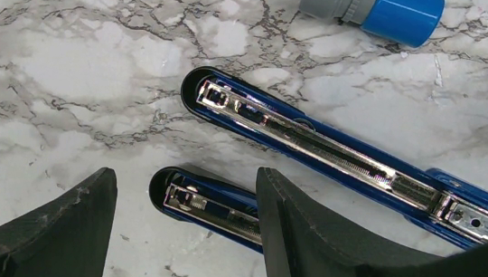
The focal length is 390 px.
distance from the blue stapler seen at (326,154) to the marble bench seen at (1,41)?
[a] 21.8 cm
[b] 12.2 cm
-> [a] 21.8 cm
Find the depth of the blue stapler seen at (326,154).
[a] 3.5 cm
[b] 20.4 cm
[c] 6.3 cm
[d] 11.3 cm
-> [b] 20.4 cm
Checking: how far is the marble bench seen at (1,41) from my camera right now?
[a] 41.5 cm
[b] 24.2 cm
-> [b] 24.2 cm
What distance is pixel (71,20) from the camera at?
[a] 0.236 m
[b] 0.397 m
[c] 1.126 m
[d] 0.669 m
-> [a] 0.236 m
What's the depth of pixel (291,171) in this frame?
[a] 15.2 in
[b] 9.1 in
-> [b] 9.1 in
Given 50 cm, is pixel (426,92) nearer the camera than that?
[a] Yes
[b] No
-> [a] Yes
